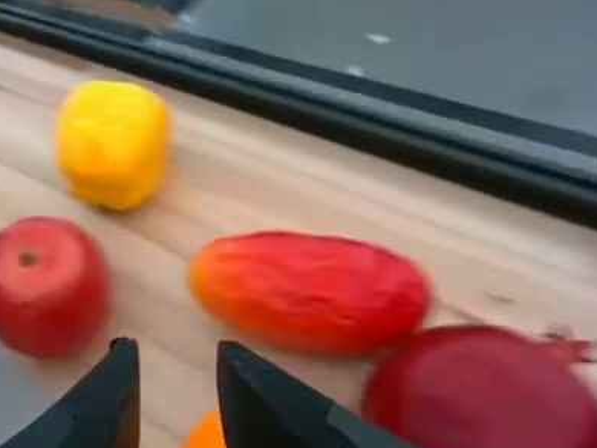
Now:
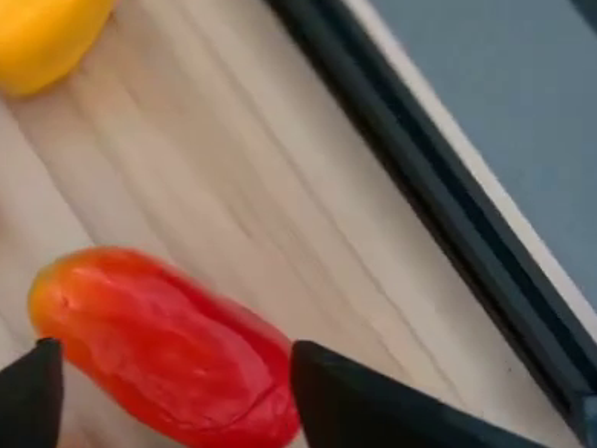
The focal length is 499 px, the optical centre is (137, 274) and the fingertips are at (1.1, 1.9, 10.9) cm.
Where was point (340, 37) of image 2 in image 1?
[323, 106]
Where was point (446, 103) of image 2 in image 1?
[415, 111]
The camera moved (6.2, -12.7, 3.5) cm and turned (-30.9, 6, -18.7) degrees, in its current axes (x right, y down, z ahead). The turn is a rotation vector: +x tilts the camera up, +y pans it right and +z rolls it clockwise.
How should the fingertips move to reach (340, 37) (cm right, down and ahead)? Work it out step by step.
Same point in image 1: (323, 106)
Lens distortion: small
Corrected for the turn = (323, 106) rotated by (30.9, -6, 18.7) degrees = (434, -179)
Disparity in y = -179 - 37 = -216 px
Pixels from centre = -179 - 274 = -453 px
Depth = (focal length * move down - pixels from centre * move ahead) / disparity = (499 * (-12.7) - (-453) * 3.5) / (-216) = (-6337.3 - (-1585.5)) / (-216) = -4751.8 / (-216) = 22.0 cm
Right of the camera: about 9.1 cm
Down from the camera: about -10.6 cm
Offset = (right, down, depth) - fingertips = (9.1, -10.6, 22.0) - (1.1, 1.9, 10.9) = (8.0, -12.5, 11.1) cm
Between the fingers? no
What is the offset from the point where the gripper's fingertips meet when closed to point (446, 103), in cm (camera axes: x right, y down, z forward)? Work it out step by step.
Same point in image 1: (415, 111)
Lens distortion: small
Corrected for the turn = (415, 111) rotated by (30.9, -6, 18.7) degrees = (526, -120)
Disparity in y = -120 - 103 = -223 px
Pixels from centre = -120 - 274 = -394 px
Depth = (focal length * move down - pixels from centre * move ahead) / disparity = (499 * (-12.7) - (-394) * 3.5) / (-223) = (-6337.3 - (-1379)) / (-223) = -4958.3 / (-223) = 22.2 cm
Right of the camera: about 13.9 cm
Down from the camera: about -7.7 cm
Offset = (right, down, depth) - fingertips = (13.9, -7.7, 22.2) - (1.1, 1.9, 10.9) = (12.8, -9.6, 11.3) cm
Between the fingers? no
